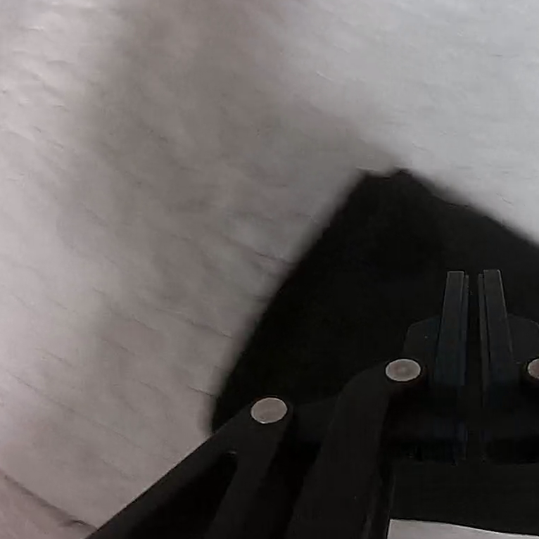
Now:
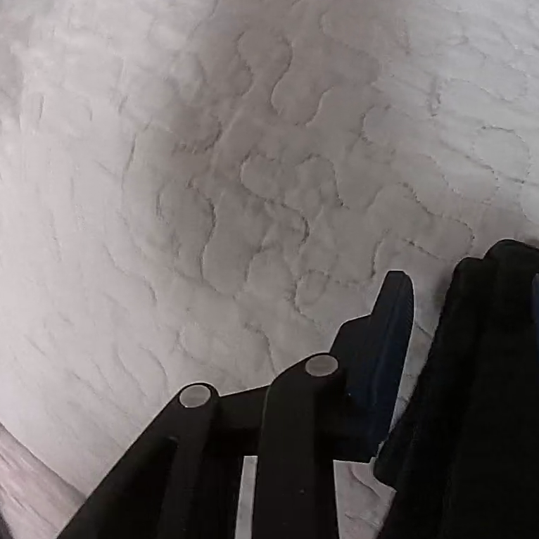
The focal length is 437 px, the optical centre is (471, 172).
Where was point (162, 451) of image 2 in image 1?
on the gripper
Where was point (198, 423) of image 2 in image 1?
on the gripper
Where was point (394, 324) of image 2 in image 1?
on the gripper
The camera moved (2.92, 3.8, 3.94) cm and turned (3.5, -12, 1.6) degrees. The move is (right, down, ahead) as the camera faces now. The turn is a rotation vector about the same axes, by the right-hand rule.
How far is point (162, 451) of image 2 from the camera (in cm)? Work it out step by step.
Match in image 1: it moves with the camera, so can't triangulate
Estimated depth ≈ 4.7 cm
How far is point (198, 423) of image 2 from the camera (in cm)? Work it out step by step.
Match in image 1: it moves with the camera, so can't triangulate
Estimated depth ≈ 5.4 cm
